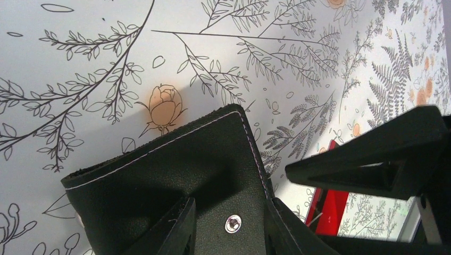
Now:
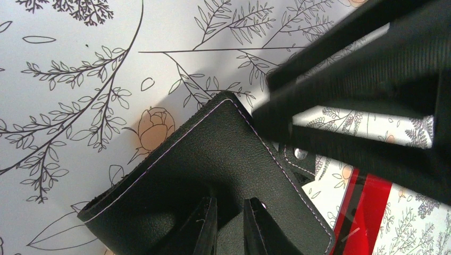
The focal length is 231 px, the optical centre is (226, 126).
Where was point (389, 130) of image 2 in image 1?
[355, 119]
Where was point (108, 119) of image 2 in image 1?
[121, 93]
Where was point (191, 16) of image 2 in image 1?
[199, 1]
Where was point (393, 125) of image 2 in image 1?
[359, 115]
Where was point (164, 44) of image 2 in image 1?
[174, 25]
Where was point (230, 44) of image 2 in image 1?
[231, 31]
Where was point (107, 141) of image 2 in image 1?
[120, 114]
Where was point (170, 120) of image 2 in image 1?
[178, 98]
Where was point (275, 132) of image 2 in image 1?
moved
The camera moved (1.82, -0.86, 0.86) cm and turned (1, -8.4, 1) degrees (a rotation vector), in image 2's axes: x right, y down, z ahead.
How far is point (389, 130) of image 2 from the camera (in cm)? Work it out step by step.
Match in image 1: (355, 119)
Lens distortion: small
With the camera's turn undone = (355, 119) rotated by (-1, 8.4, -1) degrees = (404, 120)
Parallax in x = 404 - 389 = 15 px
Pixels from centre = 404 - 226 = 178 px
Depth = (focal length · move right - pixels from centre · move ahead) / parallax = (231 · 1.82 - 178 · 0.86) / 15 = (420.42 - 153.08) / 15 = 267.34 / 15 = 17.8 cm
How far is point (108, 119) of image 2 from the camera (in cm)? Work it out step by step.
Match in image 1: (121, 93)
Lens distortion: small
With the camera's turn undone = (121, 93) rotated by (-1, 8.4, -1) degrees = (159, 100)
Parallax in x = 159 - 108 = 51 px
Pixels from centre = 159 - 226 = -67 px
Depth = (focal length · move right - pixels from centre · move ahead) / parallax = (231 · 1.82 - (-67) · 0.86) / 51 = (420.42 - (-57.62)) / 51 = 478.04 / 51 = 9.4 cm
